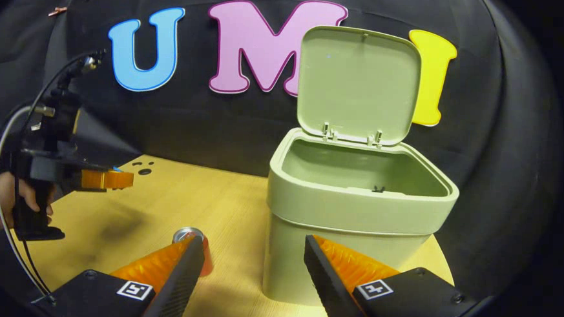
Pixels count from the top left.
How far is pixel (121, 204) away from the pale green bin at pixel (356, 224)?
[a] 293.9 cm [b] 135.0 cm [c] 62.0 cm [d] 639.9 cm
c
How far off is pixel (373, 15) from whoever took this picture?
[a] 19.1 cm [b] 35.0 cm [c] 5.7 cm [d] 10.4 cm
b
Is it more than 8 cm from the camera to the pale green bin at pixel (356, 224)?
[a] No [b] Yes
b
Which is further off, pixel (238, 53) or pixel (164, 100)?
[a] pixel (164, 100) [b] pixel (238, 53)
a
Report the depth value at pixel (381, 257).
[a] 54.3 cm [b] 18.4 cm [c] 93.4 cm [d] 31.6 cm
b
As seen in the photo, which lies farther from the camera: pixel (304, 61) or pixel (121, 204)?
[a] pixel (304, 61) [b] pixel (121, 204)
b
